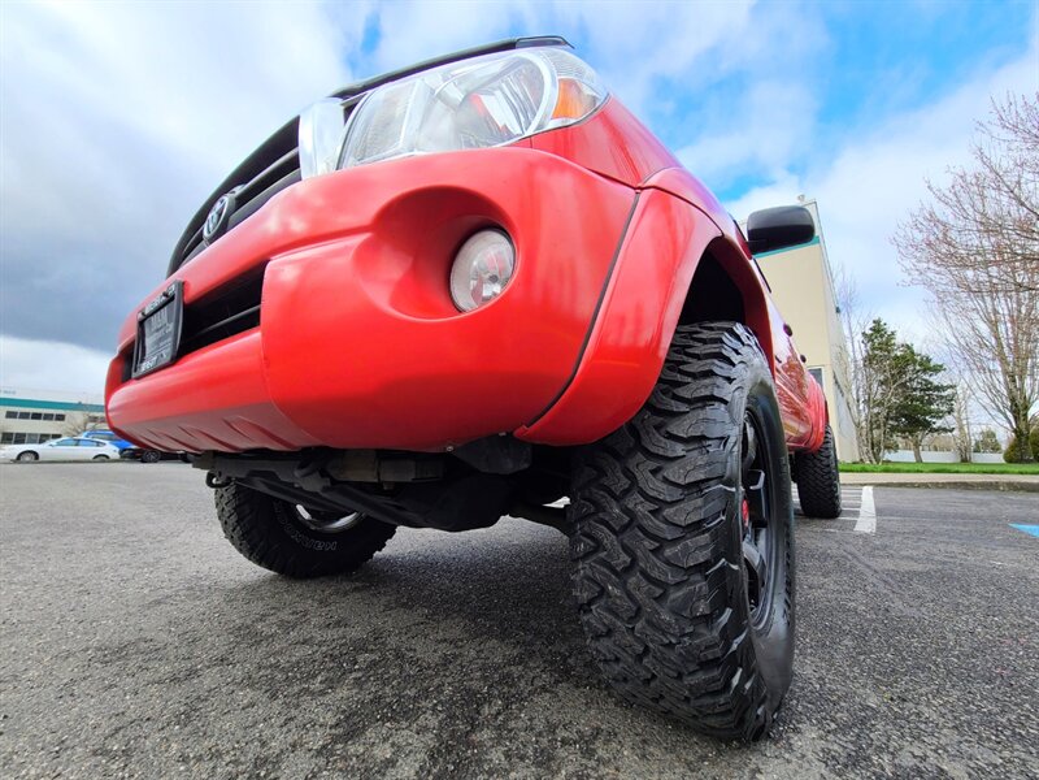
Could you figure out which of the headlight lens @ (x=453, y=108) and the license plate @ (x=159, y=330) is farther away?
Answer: the license plate
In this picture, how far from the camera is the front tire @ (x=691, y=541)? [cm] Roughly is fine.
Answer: 94 cm
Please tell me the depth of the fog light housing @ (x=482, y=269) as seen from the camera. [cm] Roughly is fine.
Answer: 89 cm
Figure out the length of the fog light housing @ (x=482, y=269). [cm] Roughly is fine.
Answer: 13 cm
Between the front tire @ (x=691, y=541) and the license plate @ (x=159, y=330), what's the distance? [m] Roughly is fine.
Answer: 1.12 m
